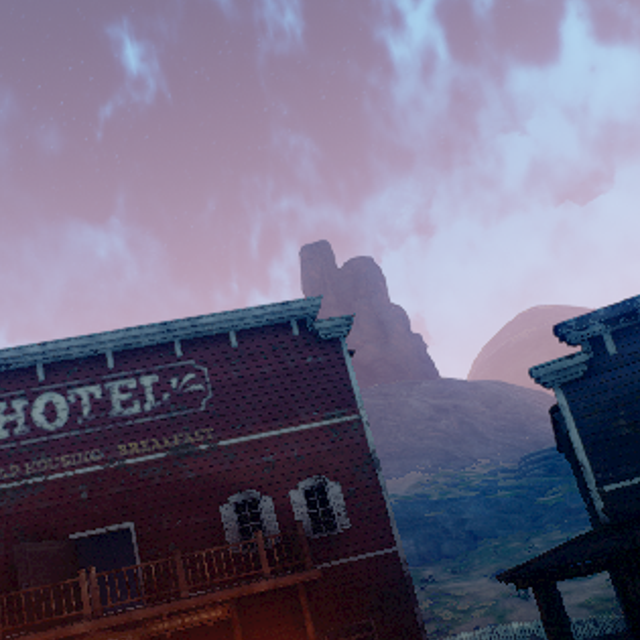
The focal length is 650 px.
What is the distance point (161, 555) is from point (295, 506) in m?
3.93

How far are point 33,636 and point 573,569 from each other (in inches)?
439

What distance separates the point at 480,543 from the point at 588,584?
1641 centimetres

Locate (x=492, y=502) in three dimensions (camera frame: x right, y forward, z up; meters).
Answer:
(15.14, 56.42, -16.48)

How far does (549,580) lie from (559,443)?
8852 mm

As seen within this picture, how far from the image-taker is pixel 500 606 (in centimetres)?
3454

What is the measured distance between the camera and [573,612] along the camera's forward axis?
31.5 metres

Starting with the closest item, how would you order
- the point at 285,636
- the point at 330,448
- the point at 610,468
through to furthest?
the point at 610,468 → the point at 285,636 → the point at 330,448

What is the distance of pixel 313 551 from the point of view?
56.4 feet

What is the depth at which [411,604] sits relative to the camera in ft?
55.6

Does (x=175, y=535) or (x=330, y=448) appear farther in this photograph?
(x=330, y=448)

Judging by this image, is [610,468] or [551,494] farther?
[551,494]

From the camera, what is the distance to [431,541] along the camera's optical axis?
52.4m

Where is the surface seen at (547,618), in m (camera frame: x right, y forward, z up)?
(4.57, 12.50, -6.05)

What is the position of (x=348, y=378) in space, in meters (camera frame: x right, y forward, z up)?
(0.81, 19.70, -1.93)

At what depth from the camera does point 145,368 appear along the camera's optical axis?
18896 mm

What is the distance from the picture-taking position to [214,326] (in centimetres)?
1959

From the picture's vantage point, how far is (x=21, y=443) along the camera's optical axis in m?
17.4

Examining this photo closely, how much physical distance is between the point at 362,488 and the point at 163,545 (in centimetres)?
583

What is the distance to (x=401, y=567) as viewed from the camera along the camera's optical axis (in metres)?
17.3

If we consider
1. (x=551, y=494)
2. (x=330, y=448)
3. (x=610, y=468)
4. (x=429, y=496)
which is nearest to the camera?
(x=610, y=468)

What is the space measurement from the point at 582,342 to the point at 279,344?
8429 millimetres
